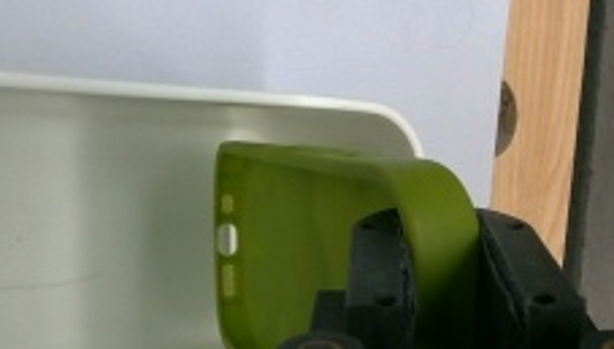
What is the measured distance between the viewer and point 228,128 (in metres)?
0.243

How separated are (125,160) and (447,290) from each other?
164 millimetres

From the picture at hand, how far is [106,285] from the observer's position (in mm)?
225

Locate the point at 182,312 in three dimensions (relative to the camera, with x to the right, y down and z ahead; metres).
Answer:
(-0.049, 0.055, 0.239)

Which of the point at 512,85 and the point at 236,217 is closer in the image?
the point at 236,217

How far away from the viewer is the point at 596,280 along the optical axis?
136.7 cm

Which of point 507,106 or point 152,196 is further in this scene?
point 507,106

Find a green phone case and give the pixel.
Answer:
[298, 236]

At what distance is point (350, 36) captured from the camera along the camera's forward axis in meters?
0.270

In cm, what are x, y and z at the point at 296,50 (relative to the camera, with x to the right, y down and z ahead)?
(-0.4, -5.2, 25.7)

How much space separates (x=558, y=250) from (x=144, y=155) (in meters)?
0.281

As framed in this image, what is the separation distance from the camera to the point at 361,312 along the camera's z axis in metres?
0.075

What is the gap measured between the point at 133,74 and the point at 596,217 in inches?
53.89

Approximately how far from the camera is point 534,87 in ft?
1.180

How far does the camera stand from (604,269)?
4.529 feet

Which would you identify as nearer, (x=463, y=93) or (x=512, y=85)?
(x=463, y=93)

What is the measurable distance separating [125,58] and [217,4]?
0.137 feet

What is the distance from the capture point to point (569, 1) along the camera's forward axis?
1.213 feet
